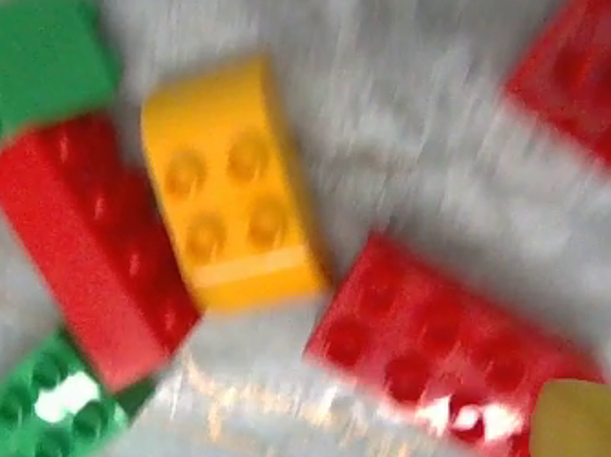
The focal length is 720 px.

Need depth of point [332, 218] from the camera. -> 0.185 m
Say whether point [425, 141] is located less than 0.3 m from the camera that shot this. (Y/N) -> Y
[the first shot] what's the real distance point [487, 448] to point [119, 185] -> 0.107 m
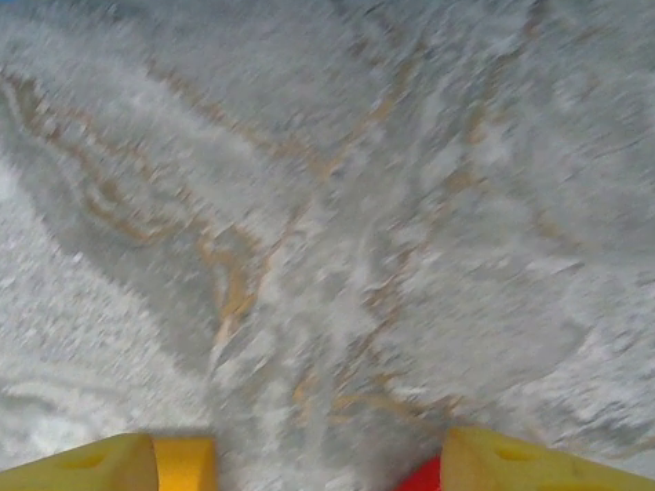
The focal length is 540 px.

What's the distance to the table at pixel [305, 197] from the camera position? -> 0.176 m
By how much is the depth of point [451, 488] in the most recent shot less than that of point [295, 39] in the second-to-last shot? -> 0.085 m
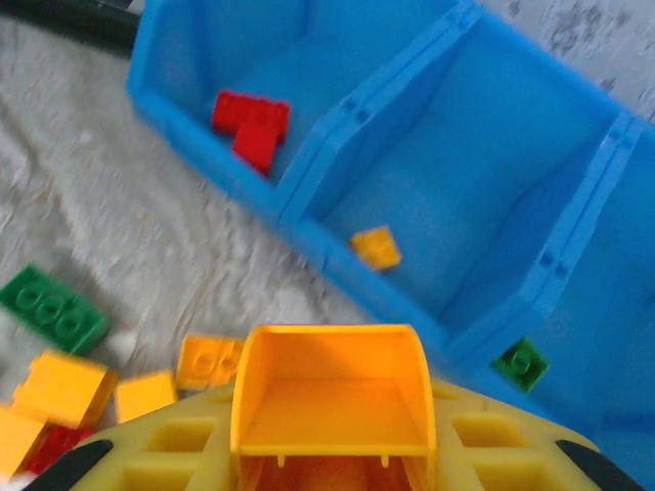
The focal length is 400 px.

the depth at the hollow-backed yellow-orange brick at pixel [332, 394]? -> 0.080 m
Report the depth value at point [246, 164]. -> 0.315 m
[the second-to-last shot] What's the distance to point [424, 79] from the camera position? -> 0.172 m
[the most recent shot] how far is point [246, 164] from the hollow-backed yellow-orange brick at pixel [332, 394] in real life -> 0.261 m
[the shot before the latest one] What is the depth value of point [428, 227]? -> 0.172 m
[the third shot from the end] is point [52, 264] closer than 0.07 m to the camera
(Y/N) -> N
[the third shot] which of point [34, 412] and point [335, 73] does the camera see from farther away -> Point [335, 73]
